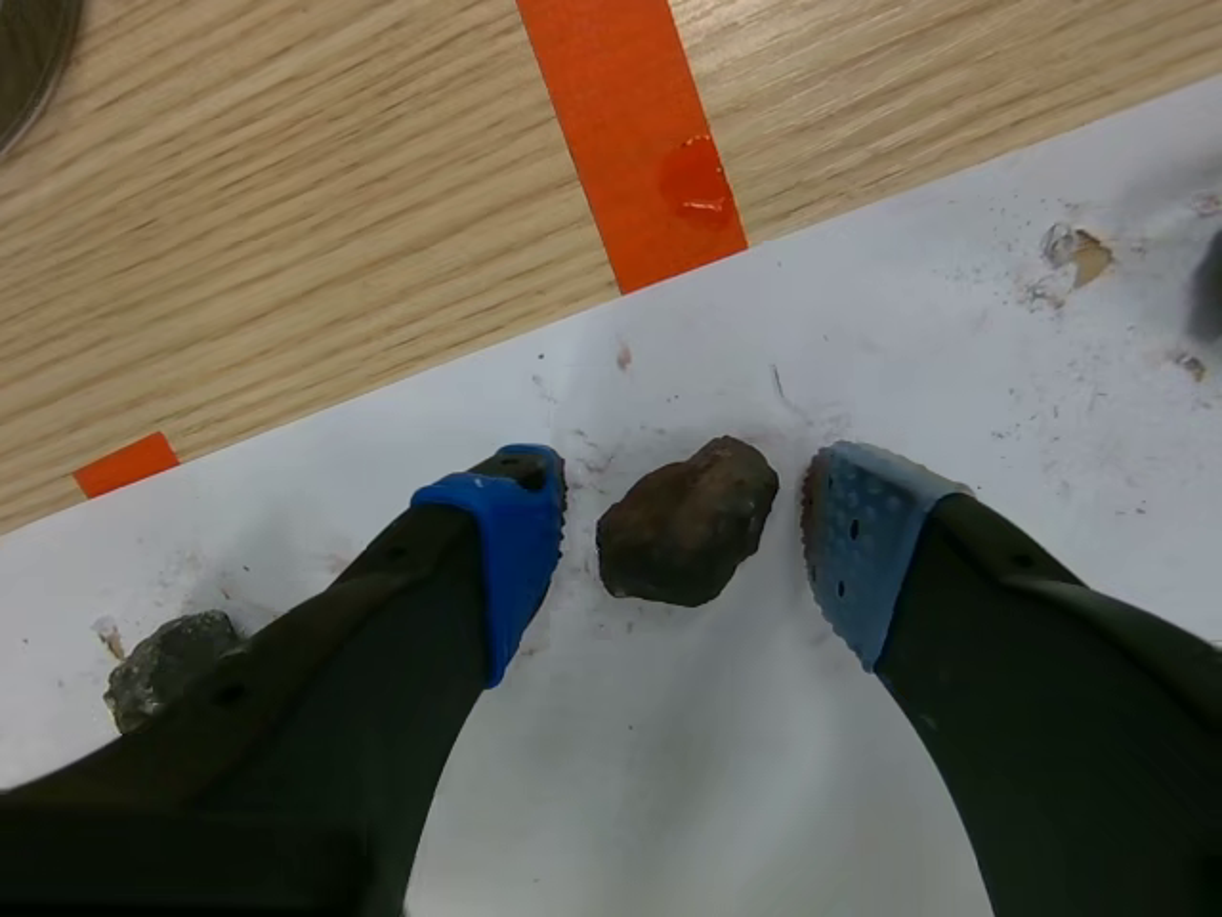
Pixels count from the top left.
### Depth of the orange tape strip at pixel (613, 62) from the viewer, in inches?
Approximately 4.2 inches.

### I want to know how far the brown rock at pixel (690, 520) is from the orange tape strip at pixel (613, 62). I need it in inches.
Approximately 2.6 inches.

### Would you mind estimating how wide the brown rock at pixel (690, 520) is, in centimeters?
Approximately 1.9 centimeters.

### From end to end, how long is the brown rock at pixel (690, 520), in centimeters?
Approximately 3.0 centimeters.

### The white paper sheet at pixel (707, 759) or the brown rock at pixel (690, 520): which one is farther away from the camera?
The white paper sheet.

